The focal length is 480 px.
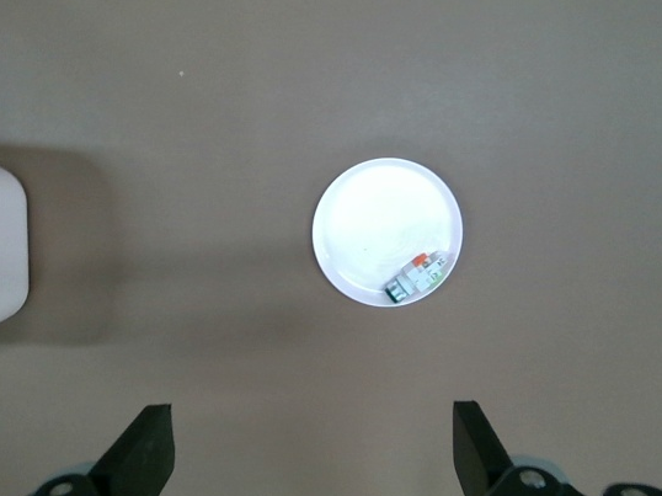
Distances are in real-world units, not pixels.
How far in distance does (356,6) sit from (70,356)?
1.893 feet

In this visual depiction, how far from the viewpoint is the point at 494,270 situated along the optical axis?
601mm

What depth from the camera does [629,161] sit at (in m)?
0.575

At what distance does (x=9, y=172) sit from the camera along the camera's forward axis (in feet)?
1.949

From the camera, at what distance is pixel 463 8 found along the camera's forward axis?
55.7 centimetres

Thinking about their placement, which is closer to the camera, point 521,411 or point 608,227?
point 608,227

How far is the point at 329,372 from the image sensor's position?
2.061ft

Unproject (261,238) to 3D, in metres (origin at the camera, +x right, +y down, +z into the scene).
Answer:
(-0.088, -0.013, 0.607)

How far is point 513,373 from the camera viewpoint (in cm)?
62.0

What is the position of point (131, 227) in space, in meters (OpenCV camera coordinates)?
(-0.254, -0.027, 0.611)

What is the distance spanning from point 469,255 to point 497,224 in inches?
2.06

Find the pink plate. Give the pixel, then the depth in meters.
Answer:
[373, 219], 0.596 meters

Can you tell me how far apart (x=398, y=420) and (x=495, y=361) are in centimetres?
15.0

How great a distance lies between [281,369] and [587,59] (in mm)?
545

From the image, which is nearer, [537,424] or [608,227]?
[608,227]

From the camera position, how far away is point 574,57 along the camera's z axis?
56.0cm

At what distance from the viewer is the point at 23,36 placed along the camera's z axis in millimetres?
581
